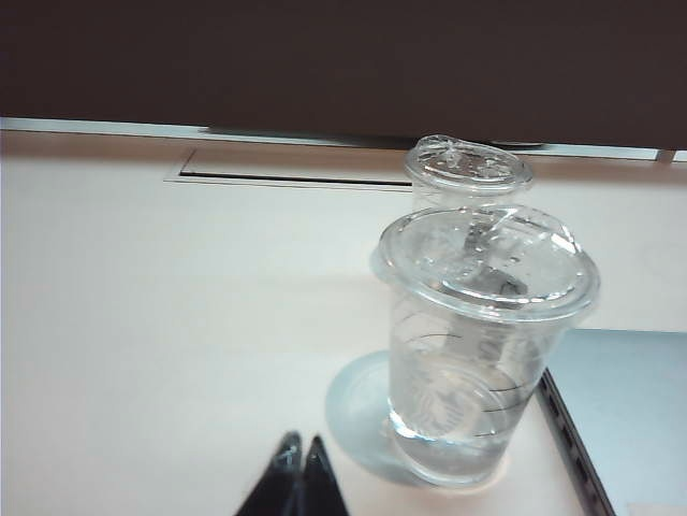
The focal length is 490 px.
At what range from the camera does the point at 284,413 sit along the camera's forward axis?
0.959 ft

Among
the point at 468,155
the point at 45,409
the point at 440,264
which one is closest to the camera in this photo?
the point at 440,264

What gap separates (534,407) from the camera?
0.31 meters

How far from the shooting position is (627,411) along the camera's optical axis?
28.0cm

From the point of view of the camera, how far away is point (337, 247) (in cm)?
46.8

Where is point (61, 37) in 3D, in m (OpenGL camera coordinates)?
(-0.370, 0.282, -0.620)

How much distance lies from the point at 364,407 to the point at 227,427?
0.08 m

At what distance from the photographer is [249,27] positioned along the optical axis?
24.39 inches

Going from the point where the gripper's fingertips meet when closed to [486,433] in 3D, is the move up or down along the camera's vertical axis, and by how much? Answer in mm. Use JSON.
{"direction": "down", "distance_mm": 44}

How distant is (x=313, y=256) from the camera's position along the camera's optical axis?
0.45m

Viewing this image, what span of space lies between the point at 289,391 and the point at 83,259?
0.783ft

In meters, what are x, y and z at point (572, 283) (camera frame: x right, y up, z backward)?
(0.089, -0.010, -0.197)

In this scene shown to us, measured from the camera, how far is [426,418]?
0.761ft

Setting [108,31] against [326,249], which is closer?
[326,249]

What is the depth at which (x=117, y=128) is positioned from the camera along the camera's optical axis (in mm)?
701

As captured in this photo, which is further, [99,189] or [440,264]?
[99,189]

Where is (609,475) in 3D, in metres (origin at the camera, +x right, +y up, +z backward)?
(0.128, -0.108, -0.243)

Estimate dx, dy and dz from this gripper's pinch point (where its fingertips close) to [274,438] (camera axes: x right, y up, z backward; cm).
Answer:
(-3.5, -6.3, -18.1)

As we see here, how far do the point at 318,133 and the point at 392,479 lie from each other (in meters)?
0.54

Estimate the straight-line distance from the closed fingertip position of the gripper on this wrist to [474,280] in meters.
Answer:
0.12

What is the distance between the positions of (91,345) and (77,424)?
0.07 meters

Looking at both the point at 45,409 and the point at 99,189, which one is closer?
the point at 45,409

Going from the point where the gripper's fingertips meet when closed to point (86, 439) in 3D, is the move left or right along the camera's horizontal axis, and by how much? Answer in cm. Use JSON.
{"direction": "left", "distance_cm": 13.7}

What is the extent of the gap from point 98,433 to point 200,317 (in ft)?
0.36

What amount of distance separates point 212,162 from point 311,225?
21.2 cm

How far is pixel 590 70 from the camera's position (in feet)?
2.17

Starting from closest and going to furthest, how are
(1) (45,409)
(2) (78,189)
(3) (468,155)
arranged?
(1) (45,409), (3) (468,155), (2) (78,189)
